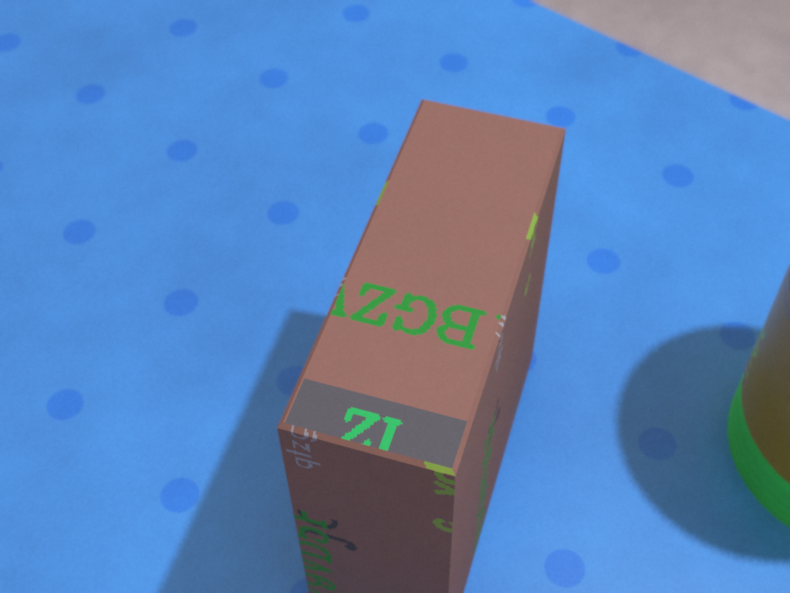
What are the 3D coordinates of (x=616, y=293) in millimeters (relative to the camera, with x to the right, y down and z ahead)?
(59, -1, 293)

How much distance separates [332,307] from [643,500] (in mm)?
105

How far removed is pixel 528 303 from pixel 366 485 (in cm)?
6.3

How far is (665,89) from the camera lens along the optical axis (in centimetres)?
34.1

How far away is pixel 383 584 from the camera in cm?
21.3

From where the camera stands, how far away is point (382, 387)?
0.18m

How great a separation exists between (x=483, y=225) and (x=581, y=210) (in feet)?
0.38

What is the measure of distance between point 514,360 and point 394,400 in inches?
2.17

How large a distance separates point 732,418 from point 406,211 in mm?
108

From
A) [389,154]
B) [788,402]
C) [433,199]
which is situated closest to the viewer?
[433,199]

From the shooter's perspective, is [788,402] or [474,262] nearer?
[474,262]

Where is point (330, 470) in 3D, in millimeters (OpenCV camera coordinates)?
(-11, 29, 182)

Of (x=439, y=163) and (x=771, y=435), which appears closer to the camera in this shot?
(x=439, y=163)

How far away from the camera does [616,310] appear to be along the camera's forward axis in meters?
0.29

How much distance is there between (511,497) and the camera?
10.13 inches

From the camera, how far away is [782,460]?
23.9 centimetres

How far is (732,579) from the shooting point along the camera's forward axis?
0.24 metres

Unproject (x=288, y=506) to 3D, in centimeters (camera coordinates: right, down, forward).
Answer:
(-2.5, 4.9, 25.7)

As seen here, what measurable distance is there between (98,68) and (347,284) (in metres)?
0.19

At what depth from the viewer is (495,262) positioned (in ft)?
0.64

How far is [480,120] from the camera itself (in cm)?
21.8

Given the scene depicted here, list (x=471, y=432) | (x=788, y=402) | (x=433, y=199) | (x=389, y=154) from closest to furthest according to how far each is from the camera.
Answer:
(x=471, y=432) → (x=433, y=199) → (x=788, y=402) → (x=389, y=154)
